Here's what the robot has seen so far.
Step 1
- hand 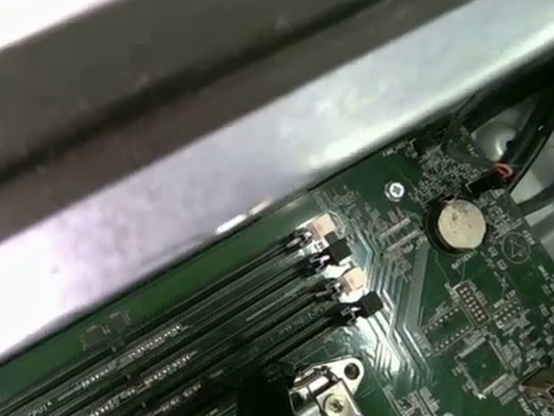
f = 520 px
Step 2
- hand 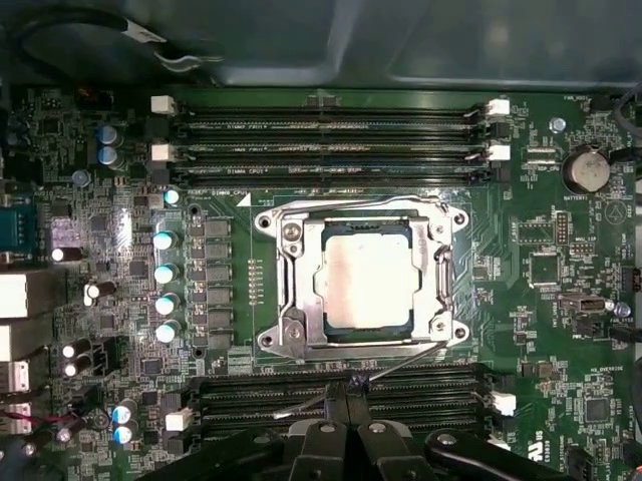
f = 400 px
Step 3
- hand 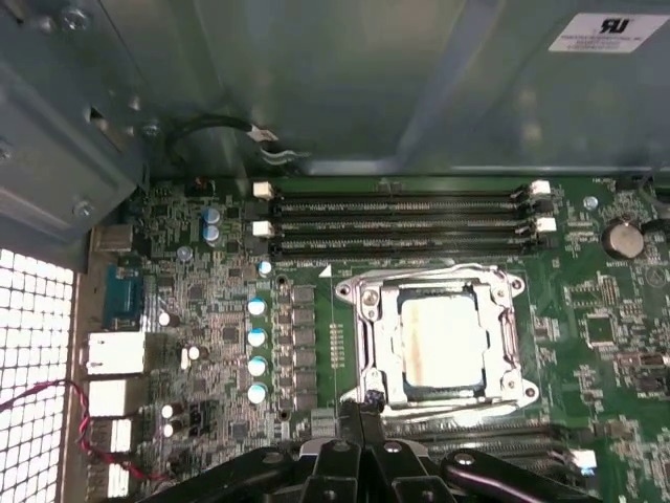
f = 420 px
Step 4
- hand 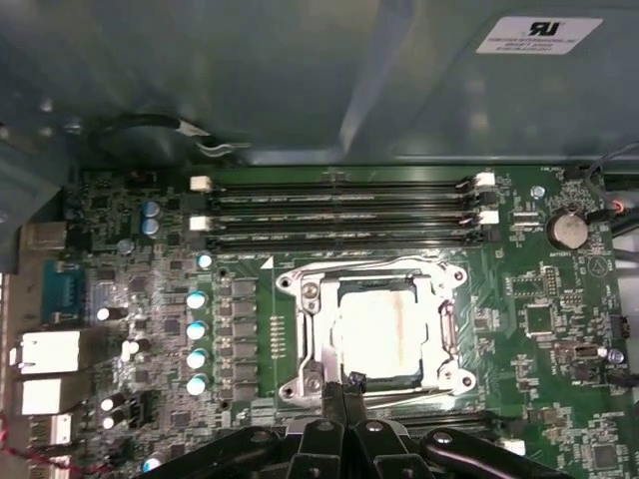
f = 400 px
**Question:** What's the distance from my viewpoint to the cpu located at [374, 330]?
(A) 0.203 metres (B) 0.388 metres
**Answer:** (A)

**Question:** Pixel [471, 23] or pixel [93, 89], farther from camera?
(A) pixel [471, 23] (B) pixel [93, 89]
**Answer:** (B)

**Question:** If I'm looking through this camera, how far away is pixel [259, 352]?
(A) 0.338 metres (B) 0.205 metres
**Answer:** (B)

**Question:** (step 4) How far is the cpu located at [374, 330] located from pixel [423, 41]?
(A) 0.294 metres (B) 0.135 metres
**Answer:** (B)

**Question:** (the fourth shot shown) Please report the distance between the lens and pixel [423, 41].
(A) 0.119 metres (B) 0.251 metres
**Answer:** (A)

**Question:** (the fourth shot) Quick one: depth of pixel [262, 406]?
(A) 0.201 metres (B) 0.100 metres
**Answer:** (A)

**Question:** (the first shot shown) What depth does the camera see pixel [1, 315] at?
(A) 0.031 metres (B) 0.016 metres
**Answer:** (A)

